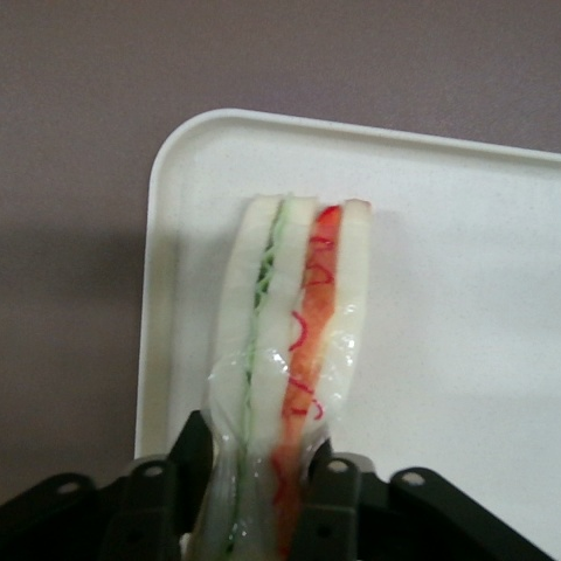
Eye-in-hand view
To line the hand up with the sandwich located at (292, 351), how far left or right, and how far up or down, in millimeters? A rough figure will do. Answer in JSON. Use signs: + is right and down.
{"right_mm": 4, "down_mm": -39}
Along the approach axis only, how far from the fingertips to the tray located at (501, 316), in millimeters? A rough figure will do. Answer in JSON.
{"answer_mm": 53}
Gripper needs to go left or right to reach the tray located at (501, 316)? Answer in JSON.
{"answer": "right"}
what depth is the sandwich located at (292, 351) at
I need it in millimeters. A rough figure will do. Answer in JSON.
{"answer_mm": 130}
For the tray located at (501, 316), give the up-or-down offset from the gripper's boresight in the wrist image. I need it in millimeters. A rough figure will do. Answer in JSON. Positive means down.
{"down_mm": -30}
